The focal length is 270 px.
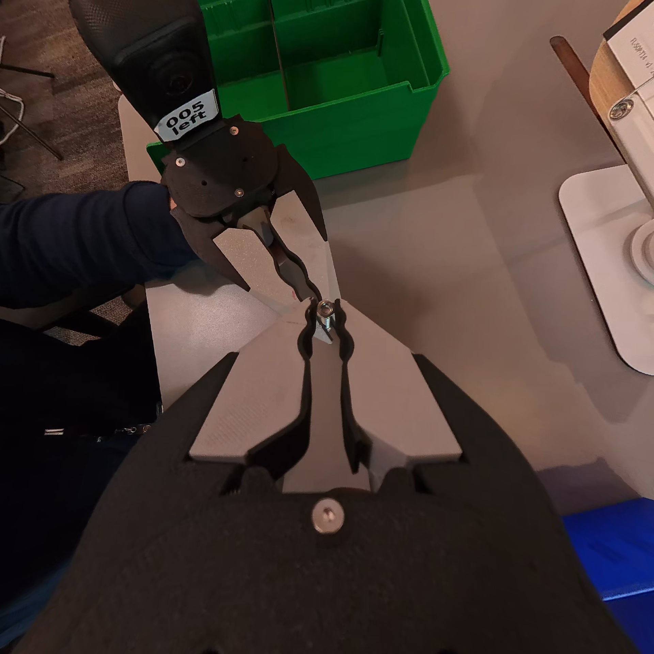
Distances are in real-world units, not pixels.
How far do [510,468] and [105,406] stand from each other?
446 millimetres

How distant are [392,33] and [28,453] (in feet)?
2.00

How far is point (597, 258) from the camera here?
0.29 metres

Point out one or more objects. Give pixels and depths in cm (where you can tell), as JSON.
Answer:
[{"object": "green divided bin", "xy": [354, 106], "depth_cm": 24.9}, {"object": "bolt", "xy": [328, 323]}]

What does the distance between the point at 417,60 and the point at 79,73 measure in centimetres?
217.8

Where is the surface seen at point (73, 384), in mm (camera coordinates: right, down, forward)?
(-314, 71, 340)

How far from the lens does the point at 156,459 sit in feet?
0.20

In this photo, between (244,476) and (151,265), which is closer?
(244,476)

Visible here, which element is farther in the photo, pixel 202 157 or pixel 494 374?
pixel 494 374

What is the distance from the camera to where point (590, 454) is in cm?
25.8

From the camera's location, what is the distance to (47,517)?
0.28 meters

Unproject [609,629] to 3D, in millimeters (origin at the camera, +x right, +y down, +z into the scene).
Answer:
(42, 45, 41)

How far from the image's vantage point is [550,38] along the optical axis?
0.35 m

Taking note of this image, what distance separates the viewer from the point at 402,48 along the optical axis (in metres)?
0.31

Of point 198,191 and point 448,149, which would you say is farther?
point 448,149

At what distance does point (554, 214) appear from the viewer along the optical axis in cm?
30.8

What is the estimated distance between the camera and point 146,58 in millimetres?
107

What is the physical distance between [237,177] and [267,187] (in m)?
0.02
